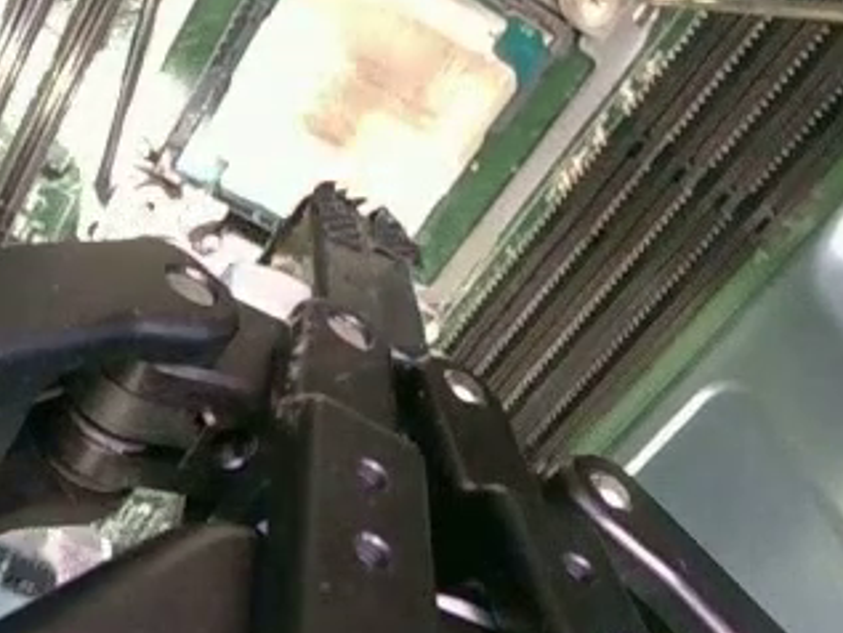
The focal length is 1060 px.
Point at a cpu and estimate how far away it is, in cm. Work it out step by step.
Location: (368, 83)
Opposite edges: (250, 37), (463, 169)
Size in the image = sqrt((463 - 250)^2 + (169 - 37)^2) = 251 px
Physical size: about 4.3 cm
Distance = focal length * physical size / size in the image = 1060 * 4.3 / 251 = 18.2 cm
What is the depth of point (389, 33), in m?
0.172
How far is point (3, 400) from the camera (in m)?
0.094
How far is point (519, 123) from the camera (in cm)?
18.8
